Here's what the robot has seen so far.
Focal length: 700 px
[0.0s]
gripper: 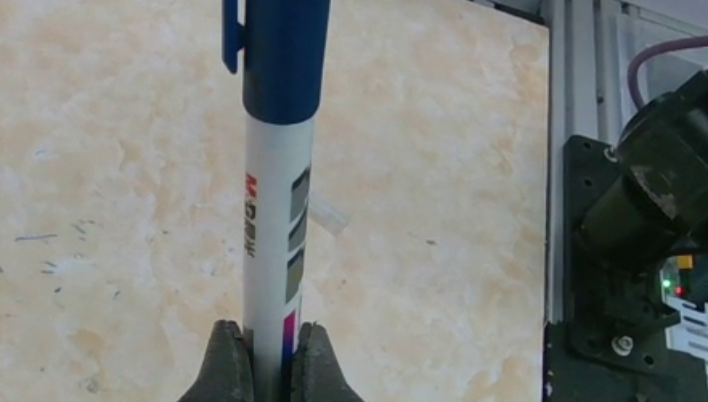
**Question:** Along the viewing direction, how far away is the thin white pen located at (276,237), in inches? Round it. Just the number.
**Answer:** 4

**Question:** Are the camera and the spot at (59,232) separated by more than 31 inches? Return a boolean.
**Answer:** false

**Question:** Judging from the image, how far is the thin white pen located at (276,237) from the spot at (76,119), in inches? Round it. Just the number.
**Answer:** 16

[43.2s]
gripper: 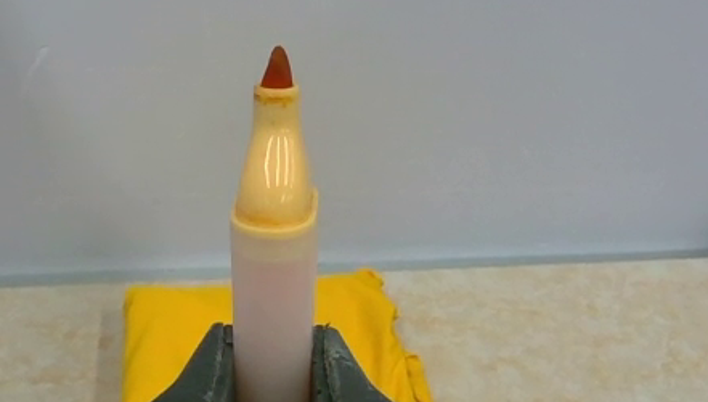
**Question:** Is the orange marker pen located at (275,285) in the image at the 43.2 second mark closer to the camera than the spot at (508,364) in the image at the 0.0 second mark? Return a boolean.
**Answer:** true

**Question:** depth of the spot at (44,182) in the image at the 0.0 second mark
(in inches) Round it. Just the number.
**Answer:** 17

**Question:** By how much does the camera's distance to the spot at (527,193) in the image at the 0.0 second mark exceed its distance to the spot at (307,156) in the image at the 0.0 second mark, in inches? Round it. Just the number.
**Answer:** 18

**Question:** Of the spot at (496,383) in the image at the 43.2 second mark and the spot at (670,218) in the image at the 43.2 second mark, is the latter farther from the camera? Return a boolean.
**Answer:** true

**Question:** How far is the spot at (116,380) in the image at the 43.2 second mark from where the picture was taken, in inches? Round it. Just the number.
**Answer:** 25

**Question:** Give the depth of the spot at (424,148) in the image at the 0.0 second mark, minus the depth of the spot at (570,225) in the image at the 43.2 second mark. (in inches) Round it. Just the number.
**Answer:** -15

